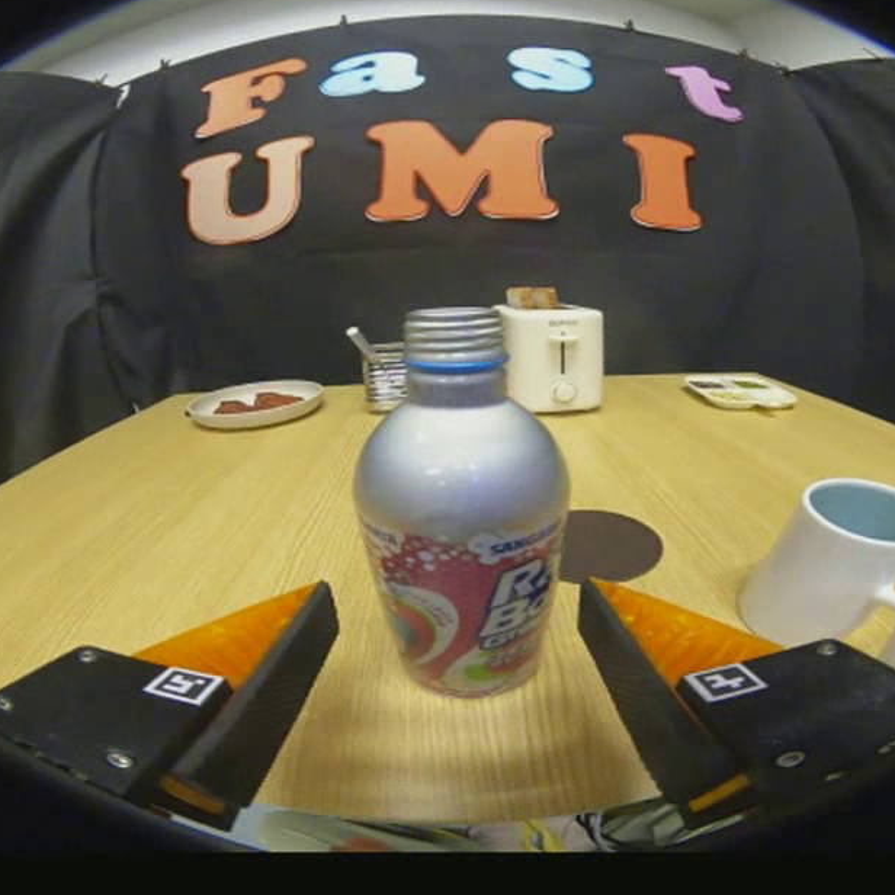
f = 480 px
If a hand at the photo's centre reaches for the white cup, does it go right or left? Right.
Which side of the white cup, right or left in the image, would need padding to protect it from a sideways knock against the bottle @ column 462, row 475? Left.
